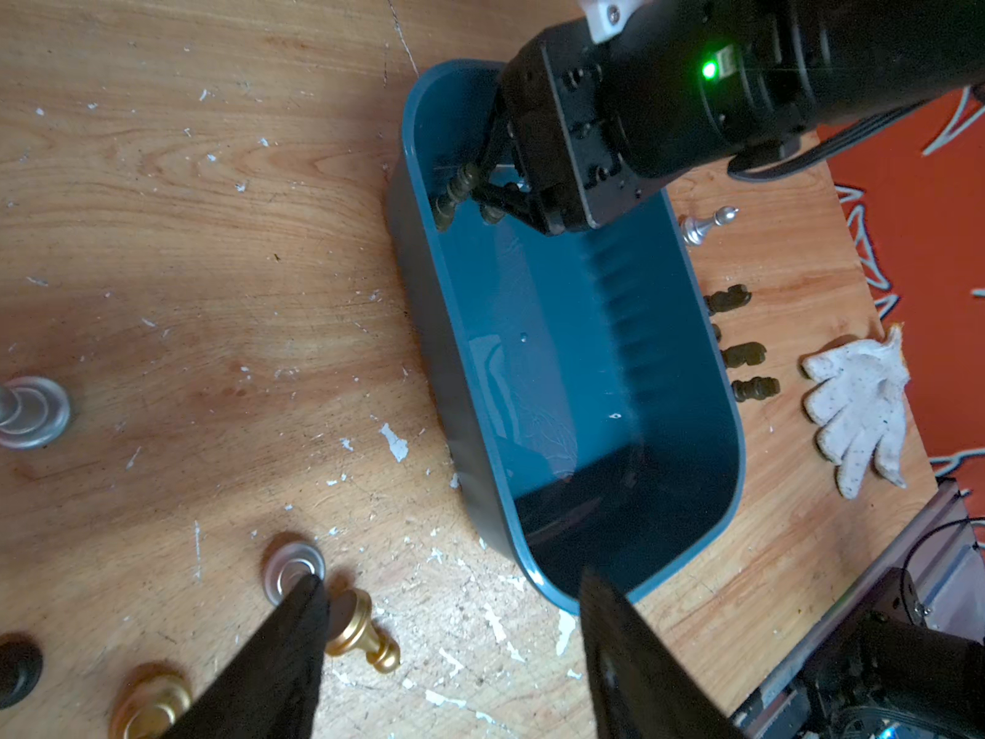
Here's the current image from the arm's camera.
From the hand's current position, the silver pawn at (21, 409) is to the left.
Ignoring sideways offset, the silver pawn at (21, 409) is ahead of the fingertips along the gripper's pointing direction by 0.058 m.
